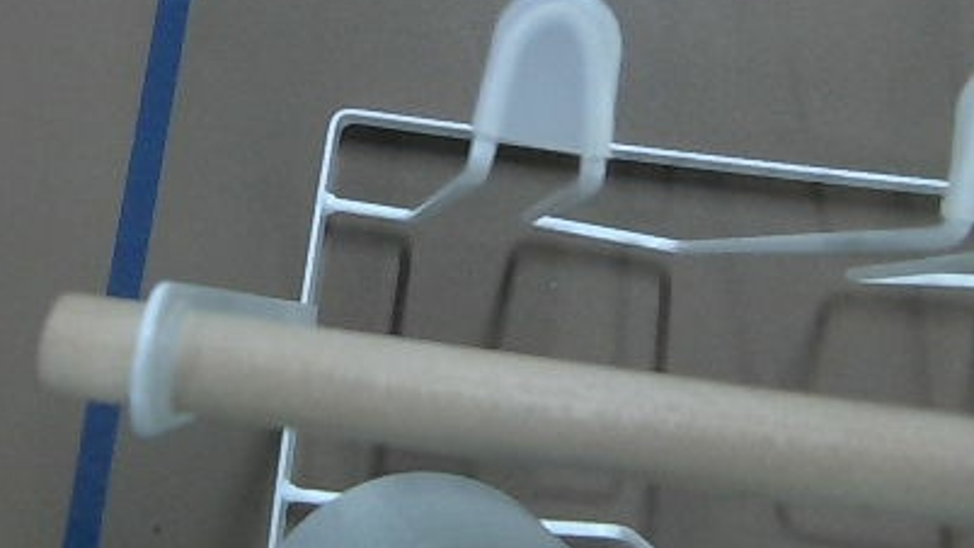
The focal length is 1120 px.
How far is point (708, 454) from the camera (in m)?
0.139
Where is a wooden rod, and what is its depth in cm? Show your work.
Pixel: (386, 389)
Edges: (662, 481), (676, 378)
Size in the image = √((676 − 662)² + (481 − 378)²) = 104 px
Actual size ≈ 1.3 cm
Depth = focal length × actual size / size in the image = 1120 × 1.3 / 104 = 14.0 cm
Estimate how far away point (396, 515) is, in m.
0.203
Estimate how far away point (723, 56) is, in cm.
32.3
